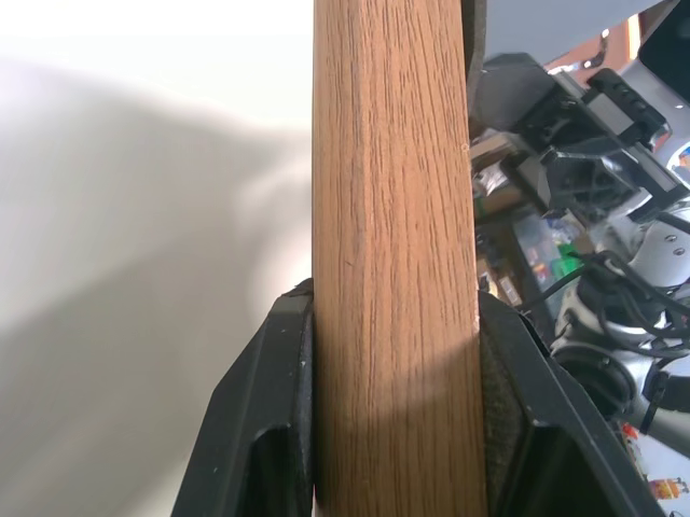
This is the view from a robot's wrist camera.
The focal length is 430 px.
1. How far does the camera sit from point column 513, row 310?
About 3.1 inches from the camera.
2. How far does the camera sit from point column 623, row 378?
About 11.6 inches from the camera.
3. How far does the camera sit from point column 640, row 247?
About 9.9 inches from the camera.
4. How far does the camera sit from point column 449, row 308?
About 2.8 inches from the camera.
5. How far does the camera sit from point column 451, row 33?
About 3.3 inches from the camera.
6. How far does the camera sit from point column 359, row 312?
About 2.7 inches from the camera.
